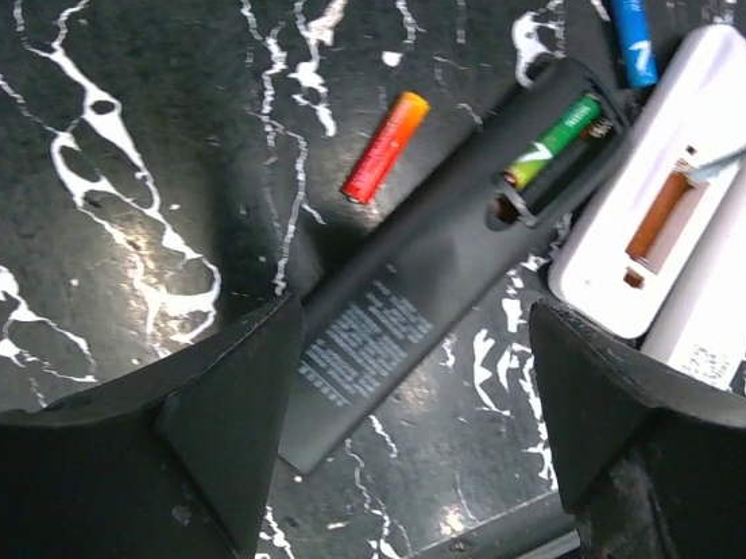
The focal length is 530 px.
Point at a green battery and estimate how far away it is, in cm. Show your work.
Pixel: (584, 110)
Opposite edges: (509, 183), (595, 100)
Span in pixels = √((595 − 509)² + (183 − 100)²) = 120 px
Actual span ≈ 4.6 cm
Depth = focal length × actual span / span in pixels = 530 × 4.6 / 120 = 20.3 cm
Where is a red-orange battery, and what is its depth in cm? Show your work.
Pixel: (410, 110)
Opposite edges: (351, 198), (419, 96)
Span in pixels = √((419 − 351)² + (198 − 96)²) = 123 px
Actual span ≈ 4.3 cm
Depth = focal length × actual span / span in pixels = 530 × 4.3 / 123 = 18.5 cm
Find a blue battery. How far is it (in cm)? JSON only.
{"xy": [629, 12], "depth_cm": 20.7}
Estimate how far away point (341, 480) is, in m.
0.20
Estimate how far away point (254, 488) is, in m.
0.11
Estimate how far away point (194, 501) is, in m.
0.08
